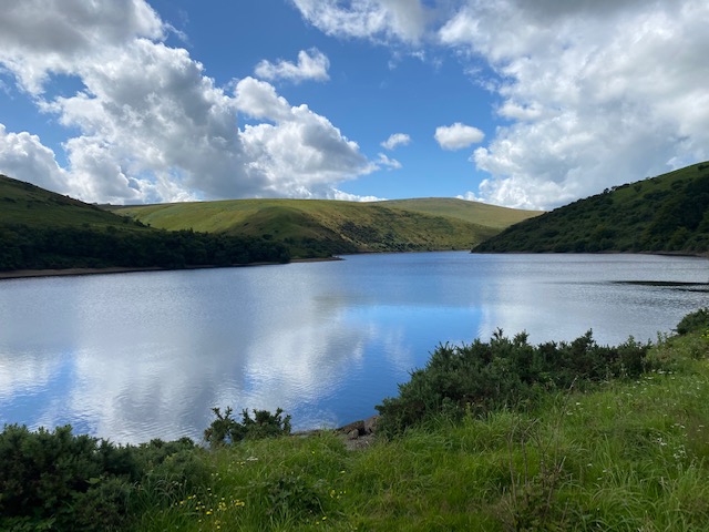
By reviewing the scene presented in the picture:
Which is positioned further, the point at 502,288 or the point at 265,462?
the point at 502,288

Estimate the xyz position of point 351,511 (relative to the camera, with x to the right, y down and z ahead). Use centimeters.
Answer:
(-4, 352, 633)

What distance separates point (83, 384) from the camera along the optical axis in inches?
1080

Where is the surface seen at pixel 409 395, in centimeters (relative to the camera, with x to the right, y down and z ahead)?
(132, 310, 1060)

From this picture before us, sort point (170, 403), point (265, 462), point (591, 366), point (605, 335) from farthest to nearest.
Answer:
1. point (605, 335)
2. point (170, 403)
3. point (591, 366)
4. point (265, 462)

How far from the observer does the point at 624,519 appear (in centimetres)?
532

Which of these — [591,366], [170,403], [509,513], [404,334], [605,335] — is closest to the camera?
[509,513]

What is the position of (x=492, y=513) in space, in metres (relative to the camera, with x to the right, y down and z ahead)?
(1.82, 3.27, 5.84)

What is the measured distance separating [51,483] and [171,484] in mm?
1565

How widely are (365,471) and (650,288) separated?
66.8 metres

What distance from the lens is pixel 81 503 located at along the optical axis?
19.1 ft

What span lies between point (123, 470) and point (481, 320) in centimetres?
4006

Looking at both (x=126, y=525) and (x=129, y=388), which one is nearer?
(x=126, y=525)

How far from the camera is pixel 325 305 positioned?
195ft

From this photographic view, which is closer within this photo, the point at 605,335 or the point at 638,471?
the point at 638,471

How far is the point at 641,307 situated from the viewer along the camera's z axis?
148 ft

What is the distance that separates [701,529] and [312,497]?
4.85m

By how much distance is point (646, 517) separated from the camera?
209 inches

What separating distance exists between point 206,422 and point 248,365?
974 cm

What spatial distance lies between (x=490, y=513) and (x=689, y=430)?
409cm

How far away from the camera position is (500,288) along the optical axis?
7094cm

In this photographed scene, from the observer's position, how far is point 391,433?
9734 millimetres

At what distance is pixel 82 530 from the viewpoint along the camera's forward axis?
5707mm
